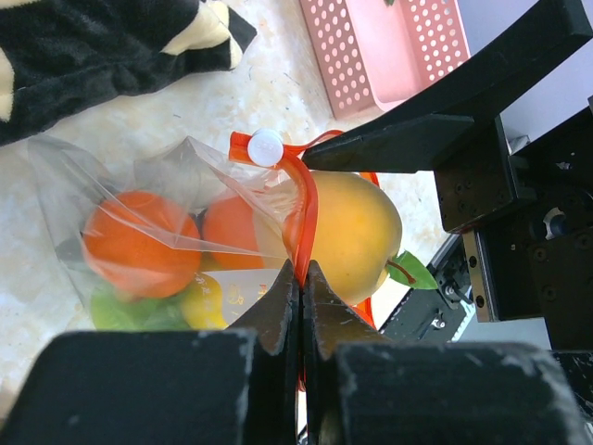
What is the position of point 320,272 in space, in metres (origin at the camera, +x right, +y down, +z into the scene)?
(0.007, 0.018, 0.130)

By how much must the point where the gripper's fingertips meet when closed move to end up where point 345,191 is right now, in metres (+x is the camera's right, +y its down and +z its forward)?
(0.021, -0.035, 0.032)

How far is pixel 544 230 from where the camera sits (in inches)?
6.07

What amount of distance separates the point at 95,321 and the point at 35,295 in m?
0.052

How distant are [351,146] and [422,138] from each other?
34 mm

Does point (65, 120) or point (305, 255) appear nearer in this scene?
point (305, 255)

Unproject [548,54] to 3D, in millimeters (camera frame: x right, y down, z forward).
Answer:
(87, -59, 126)

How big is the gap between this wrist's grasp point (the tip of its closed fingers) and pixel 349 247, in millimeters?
34

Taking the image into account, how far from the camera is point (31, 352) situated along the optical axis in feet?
0.957

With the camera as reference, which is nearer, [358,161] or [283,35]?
[358,161]

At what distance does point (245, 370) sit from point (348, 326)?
0.168 feet

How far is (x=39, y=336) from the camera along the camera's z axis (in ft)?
0.968

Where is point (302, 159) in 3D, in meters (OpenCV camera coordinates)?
(0.001, -0.032, 0.181)

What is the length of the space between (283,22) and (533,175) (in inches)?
15.00

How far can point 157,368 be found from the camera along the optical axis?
0.105 ft

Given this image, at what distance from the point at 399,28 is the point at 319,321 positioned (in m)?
0.584

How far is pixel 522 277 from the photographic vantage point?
0.166 meters

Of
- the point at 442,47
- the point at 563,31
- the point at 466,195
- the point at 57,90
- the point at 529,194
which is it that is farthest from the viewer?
the point at 442,47

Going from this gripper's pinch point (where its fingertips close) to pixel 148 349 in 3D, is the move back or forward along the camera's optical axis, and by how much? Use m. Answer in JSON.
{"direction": "back", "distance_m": 0.116}

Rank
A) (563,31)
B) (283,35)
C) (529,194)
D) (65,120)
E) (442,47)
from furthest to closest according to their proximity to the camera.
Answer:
(442,47)
(283,35)
(65,120)
(529,194)
(563,31)

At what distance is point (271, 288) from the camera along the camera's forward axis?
0.111m

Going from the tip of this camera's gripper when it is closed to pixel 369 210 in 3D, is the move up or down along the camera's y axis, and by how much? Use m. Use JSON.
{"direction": "up", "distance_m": 0.025}

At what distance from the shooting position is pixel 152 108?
35.3 centimetres

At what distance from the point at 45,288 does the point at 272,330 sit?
11.96 inches

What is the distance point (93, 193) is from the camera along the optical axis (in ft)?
1.015

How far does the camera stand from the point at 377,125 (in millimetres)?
165

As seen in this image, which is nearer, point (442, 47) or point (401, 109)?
point (401, 109)
